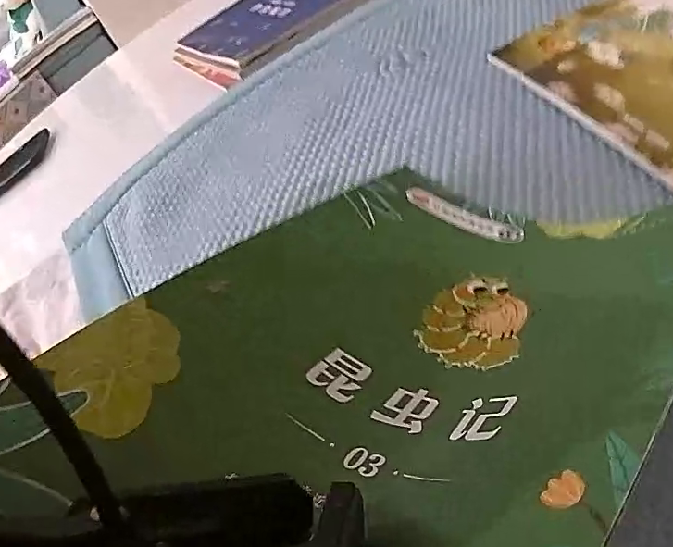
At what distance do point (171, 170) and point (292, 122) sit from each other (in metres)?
0.092

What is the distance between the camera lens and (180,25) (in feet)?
2.174

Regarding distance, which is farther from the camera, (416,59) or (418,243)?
(416,59)

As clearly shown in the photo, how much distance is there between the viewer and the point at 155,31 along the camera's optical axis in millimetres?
699

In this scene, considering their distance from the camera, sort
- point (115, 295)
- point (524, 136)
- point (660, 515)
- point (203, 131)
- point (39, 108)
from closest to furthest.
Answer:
point (660, 515)
point (524, 136)
point (115, 295)
point (203, 131)
point (39, 108)

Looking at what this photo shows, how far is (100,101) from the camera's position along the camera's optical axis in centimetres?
59.8

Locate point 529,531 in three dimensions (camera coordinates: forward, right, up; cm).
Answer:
(9.9, 3.7, -5.0)

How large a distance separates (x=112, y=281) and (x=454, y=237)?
0.714 ft

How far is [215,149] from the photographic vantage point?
1.253 feet

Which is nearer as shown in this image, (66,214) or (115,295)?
(115,295)

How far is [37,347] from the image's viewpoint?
1.109 ft

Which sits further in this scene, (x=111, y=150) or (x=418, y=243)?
(x=111, y=150)

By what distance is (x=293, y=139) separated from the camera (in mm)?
350

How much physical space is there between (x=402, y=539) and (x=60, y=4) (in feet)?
6.385

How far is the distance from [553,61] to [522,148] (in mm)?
74

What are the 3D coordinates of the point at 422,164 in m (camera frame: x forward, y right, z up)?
(0.286, 0.042, 0.056)

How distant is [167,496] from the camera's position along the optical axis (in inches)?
4.32

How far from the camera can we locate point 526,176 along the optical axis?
256mm

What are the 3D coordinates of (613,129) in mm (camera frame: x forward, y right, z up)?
(247, 128, 73)

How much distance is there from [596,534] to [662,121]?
0.223 meters

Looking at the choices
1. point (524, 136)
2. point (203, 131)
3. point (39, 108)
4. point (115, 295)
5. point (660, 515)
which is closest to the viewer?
point (660, 515)

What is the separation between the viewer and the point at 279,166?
0.337 meters

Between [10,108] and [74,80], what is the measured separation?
0.692 ft
